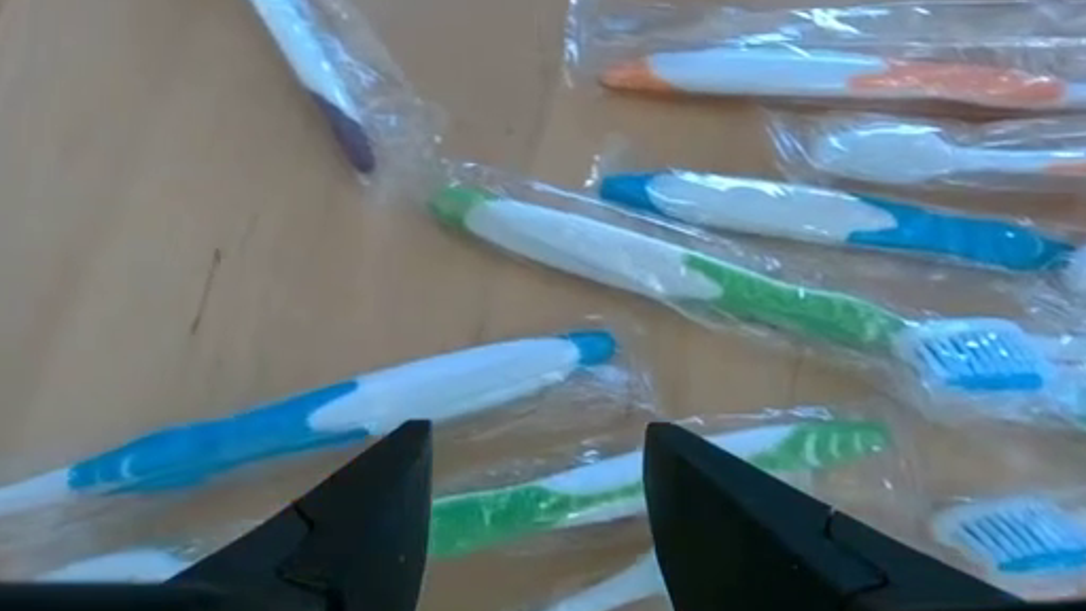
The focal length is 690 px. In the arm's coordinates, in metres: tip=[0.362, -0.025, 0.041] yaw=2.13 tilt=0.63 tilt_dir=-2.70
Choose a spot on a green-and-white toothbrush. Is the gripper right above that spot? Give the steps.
Green-and-white toothbrush: pixel (582, 495)
Spot straight below the gripper: (504, 470)
Offset right in the picture: about 0.017 m
Offset up in the picture: about -0.006 m
Picture right, in the arm's axes = (cos(yaw), sin(yaw)) = (cos(2.13), sin(2.13)) = (-0.531, 0.848)
Picture up, in the arm's axes = (-sin(yaw), cos(yaw)) = (-0.848, -0.531)
Move = offset right * picture right + offset up * picture up = 0.017 * (-0.531, 0.848) + (-0.006) * (-0.848, -0.531) = (-0.004, 0.018) m
New position = tip + move = (0.362, -0.025) + (-0.004, 0.018) = (0.358, -0.007) m
Length of the move = sqrt((-0.004)^2 + 0.018^2) = 0.018 m
Lined up (within 0.02 m)? 0.018 < 0.02, so yes
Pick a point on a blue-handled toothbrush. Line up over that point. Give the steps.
Blue-handled toothbrush: pixel (794, 211)
Spot straight below the gripper: (504, 470)
Offset right in the picture: about 0.071 m
Offset up in the picture: about 0.061 m
Picture right, in the arm's axes = (cos(yaw), sin(yaw)) = (cos(2.13), sin(2.13)) = (-0.531, 0.848)
Picture up, in the arm's axes = (-sin(yaw), cos(yaw)) = (-0.848, -0.531)
Move = offset right * picture right + offset up * picture up = 0.071 * (-0.531, 0.848) + 0.061 * (-0.848, -0.531) = (-0.089, 0.028) m
New position = tip + move = (0.362, -0.025) + (-0.089, 0.028) = (0.273, 0.003) m
Length of the move = sqrt((-0.089)^2 + 0.028^2) = 0.093 m
Lined up before the move (within 0.02 m)? 0.093 >= 0.02, so no
